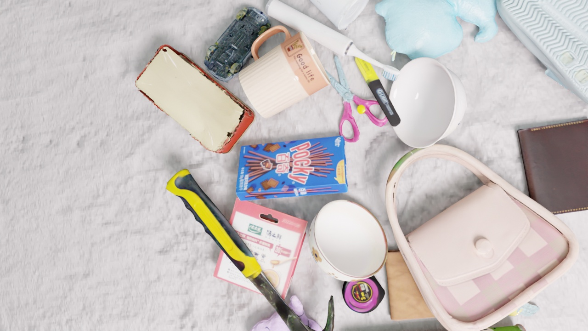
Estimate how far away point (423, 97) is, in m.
0.535
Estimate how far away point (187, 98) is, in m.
0.588
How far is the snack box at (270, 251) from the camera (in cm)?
63.0
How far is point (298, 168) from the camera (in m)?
0.596
